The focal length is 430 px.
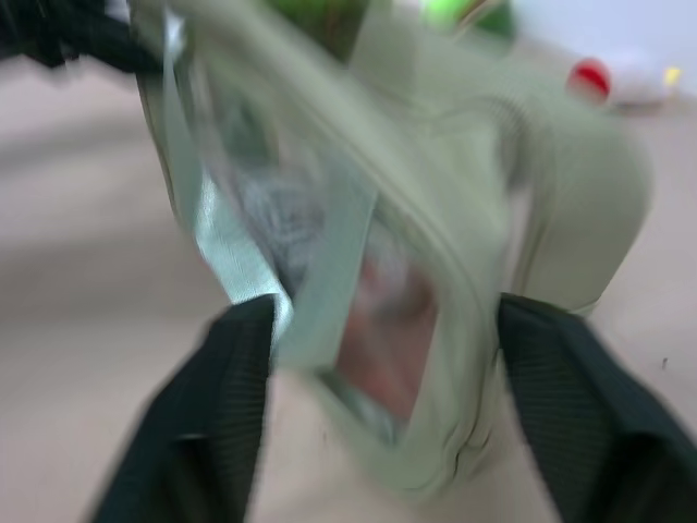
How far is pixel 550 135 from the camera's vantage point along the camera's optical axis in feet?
0.359

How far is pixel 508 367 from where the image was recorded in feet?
0.286

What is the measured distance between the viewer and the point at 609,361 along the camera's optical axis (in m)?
0.069

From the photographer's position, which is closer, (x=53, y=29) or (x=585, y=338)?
(x=585, y=338)

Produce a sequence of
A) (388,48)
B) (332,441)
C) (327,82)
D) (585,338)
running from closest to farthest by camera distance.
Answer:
(585,338), (327,82), (388,48), (332,441)

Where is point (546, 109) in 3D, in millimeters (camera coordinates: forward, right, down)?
(109, 51, -40)

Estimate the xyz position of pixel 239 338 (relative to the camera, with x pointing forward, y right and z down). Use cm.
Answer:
(7.9, -2.0, 1.4)

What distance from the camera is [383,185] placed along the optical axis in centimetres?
9.1

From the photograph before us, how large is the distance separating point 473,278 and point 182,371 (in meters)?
0.058

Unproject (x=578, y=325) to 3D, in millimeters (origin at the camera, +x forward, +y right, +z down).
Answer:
(77, 42, 11)

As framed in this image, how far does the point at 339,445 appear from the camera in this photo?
192 millimetres

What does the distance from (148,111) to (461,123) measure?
0.626 feet

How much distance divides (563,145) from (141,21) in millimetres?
189

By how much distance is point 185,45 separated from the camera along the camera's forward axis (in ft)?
0.576

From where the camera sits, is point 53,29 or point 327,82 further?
point 53,29

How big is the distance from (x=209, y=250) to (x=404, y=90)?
117mm

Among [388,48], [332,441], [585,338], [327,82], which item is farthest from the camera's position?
[332,441]

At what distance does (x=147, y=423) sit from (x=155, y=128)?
0.693ft

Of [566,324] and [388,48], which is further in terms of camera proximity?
[388,48]

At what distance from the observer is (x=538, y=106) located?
0.109 m

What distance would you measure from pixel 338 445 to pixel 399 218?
0.137m

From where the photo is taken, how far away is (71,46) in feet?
0.718

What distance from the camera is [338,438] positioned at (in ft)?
0.637
